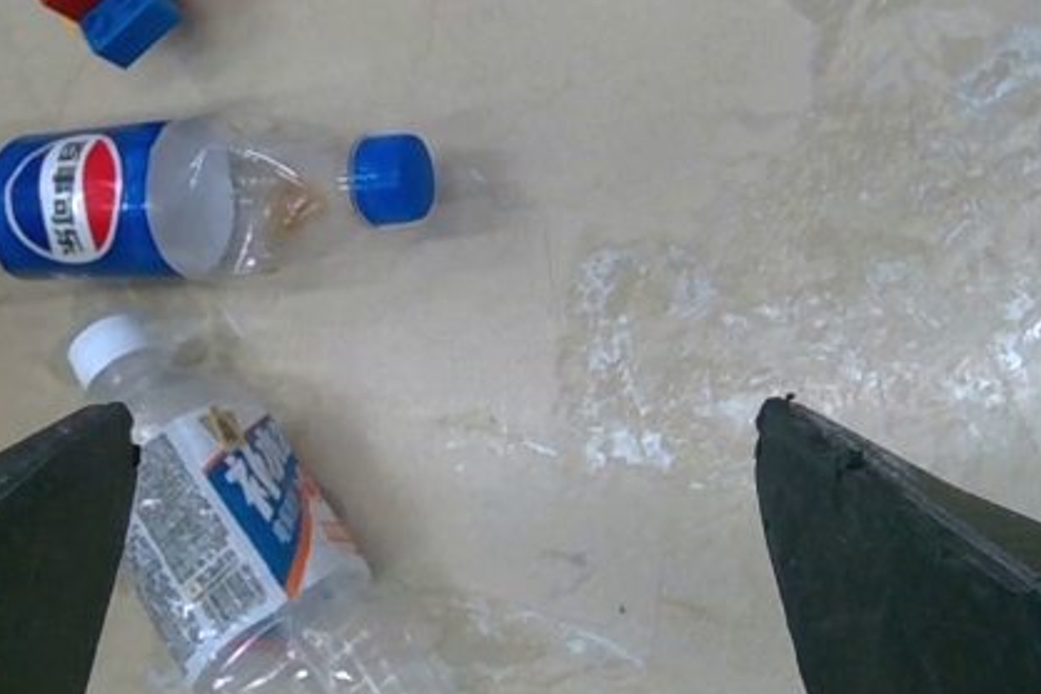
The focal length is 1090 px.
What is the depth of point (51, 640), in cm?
11.6
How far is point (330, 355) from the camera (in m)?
0.405
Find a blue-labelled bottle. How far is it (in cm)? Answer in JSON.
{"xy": [195, 198], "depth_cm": 37.1}
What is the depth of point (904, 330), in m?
0.329
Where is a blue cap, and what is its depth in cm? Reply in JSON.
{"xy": [393, 161], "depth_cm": 35.4}
